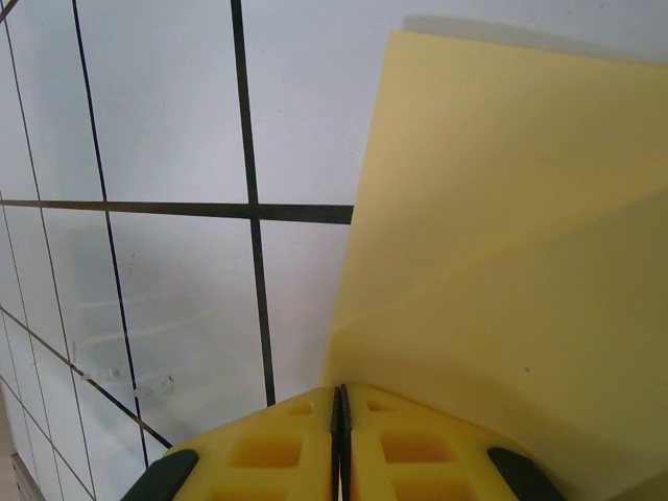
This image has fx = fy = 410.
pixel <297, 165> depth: 9.2 cm
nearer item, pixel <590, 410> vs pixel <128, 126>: pixel <590, 410>
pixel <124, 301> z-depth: 17.6 cm
